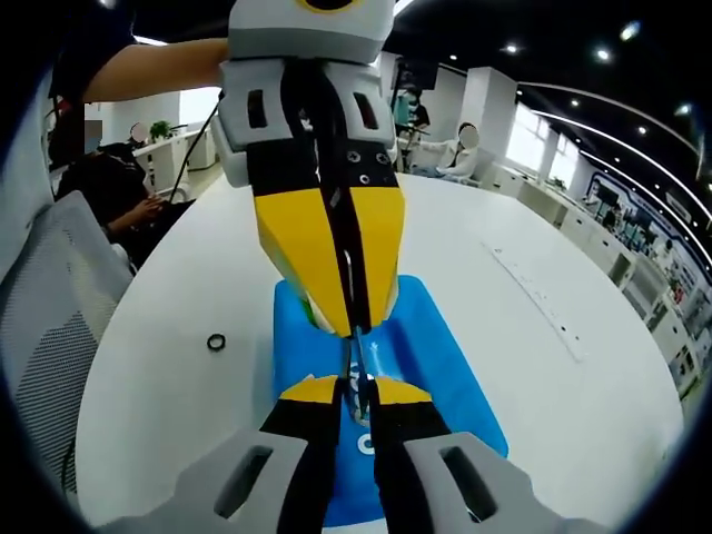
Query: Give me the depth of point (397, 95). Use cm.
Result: Around 148.7 centimeters.
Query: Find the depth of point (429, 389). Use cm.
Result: Estimated at 16.3 centimeters.
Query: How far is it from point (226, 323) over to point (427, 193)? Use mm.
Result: Approximately 584 millimeters.
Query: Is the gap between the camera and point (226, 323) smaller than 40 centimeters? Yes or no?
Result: Yes.
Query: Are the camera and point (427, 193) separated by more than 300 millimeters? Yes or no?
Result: Yes.
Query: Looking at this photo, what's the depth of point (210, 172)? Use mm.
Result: Its depth is about 2962 millimeters.
